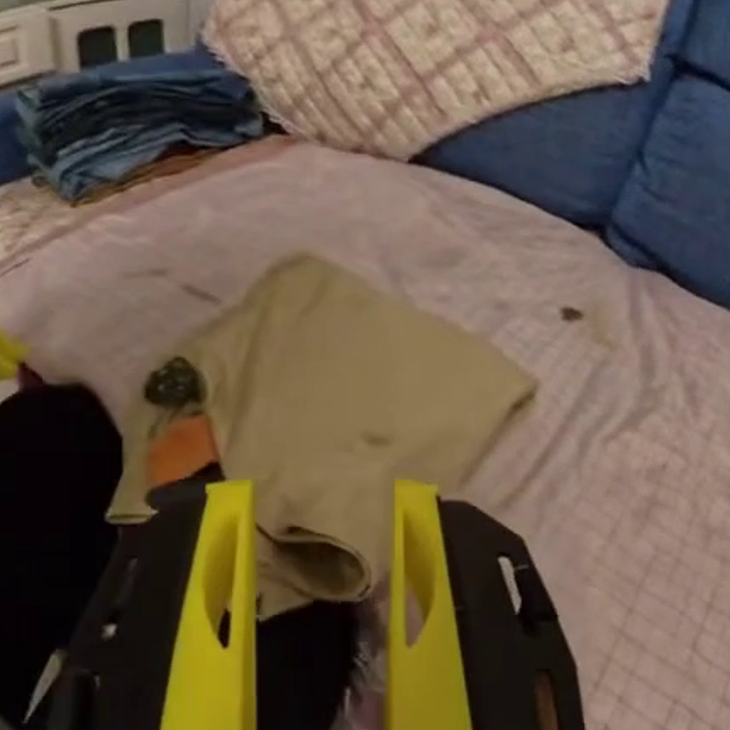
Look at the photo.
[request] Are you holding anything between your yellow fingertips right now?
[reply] No, the yellow fingertips are apart with nothing gripped between them.
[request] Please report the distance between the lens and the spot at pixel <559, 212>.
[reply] 872 mm.
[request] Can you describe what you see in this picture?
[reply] A gripper with yellow fingers is over a tan garment lying on a pale pink cover, with a stack of folded blue clothes and a blue sofa draped with a quilt behind it.
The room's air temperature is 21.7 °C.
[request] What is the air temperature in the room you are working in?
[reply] 21.7 °C
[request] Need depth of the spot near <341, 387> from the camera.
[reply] 420 mm.
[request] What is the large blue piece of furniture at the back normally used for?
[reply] It is normally used for sitting or lounging on.
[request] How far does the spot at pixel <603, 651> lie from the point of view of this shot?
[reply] 274 mm.
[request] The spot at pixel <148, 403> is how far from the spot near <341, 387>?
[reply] 176 mm.
